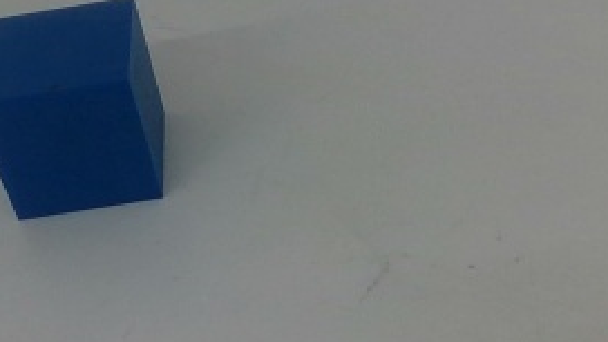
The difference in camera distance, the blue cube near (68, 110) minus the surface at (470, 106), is -5.1 centimeters.
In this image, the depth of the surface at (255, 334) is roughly 29.1 centimeters.
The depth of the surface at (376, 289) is 29.9 centimeters.
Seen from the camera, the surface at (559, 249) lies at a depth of 30.4 centimeters.
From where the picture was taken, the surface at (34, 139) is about 31.7 centimeters away.
